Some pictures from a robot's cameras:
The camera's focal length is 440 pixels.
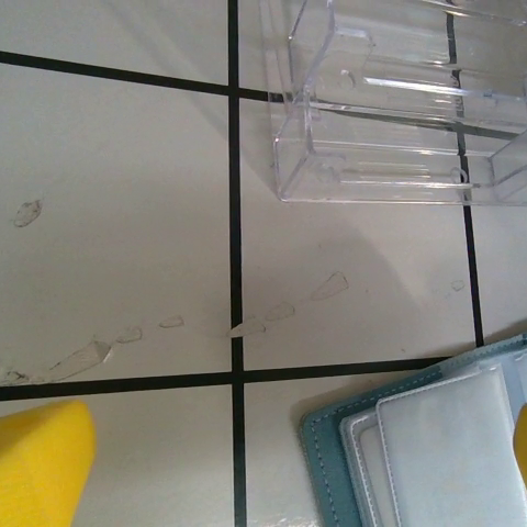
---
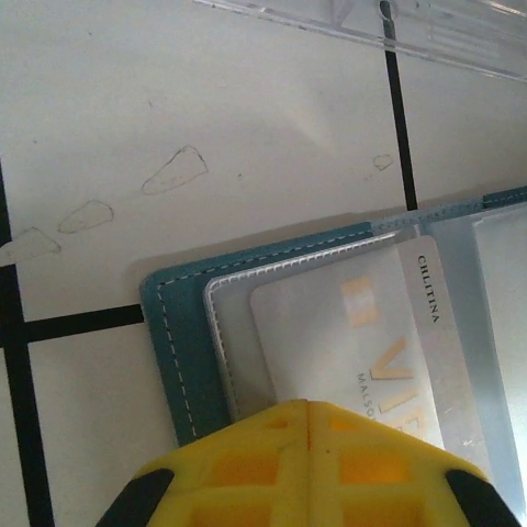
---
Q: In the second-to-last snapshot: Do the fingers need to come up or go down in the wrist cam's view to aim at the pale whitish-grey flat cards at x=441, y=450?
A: down
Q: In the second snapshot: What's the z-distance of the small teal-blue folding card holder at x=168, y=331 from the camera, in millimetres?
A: 92 mm
